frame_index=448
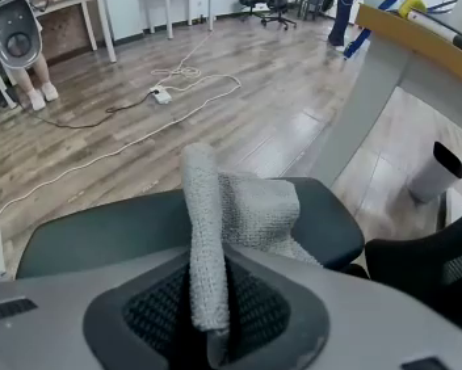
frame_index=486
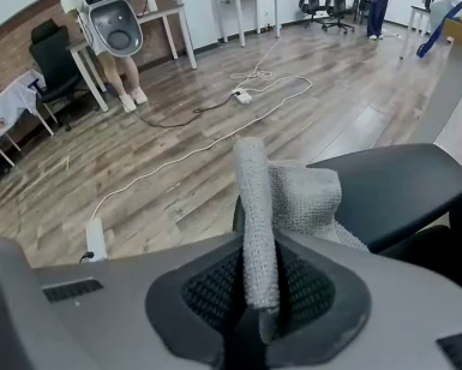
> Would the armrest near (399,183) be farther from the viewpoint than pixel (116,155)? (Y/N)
N
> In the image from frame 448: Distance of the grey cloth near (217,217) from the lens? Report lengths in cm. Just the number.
10.3
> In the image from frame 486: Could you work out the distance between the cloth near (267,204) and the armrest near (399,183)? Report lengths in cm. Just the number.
11.3
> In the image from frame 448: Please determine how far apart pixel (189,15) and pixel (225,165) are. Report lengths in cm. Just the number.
293.8
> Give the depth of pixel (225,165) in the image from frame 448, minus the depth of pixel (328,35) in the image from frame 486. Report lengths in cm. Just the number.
-109.8
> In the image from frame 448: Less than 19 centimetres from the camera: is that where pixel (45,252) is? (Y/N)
Y
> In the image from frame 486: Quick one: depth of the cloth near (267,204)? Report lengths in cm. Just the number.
10.2
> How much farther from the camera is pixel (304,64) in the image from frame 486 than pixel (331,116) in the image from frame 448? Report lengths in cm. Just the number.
25.1
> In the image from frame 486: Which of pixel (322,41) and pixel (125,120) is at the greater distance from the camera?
pixel (322,41)
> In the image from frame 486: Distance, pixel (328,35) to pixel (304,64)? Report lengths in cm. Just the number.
154.3
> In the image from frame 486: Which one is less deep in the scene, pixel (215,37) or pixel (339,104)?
pixel (339,104)
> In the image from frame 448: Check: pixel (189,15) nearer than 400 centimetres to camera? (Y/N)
Y
